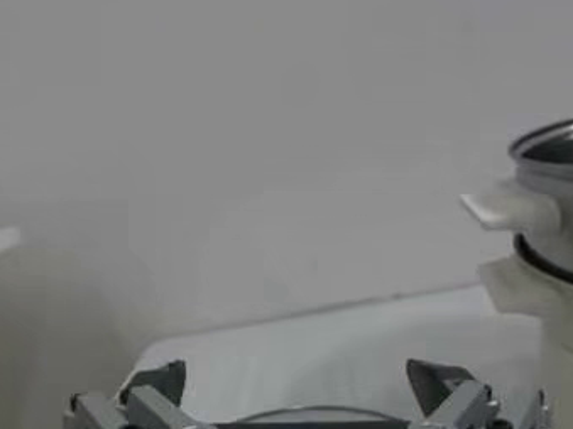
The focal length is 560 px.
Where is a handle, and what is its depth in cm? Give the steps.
Position in the image: (509, 208)
Opposite edges: (463, 206), (556, 206)
Size in the image = 556 − 463 = 93 px
Real size ≈ 5.9 cm
Distance from the camera = focal length × real size ÷ size in the image = 560 × 5.9 ÷ 93 = 35.5 cm
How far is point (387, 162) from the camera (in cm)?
69.9
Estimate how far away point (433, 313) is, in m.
0.670
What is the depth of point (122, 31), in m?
0.687
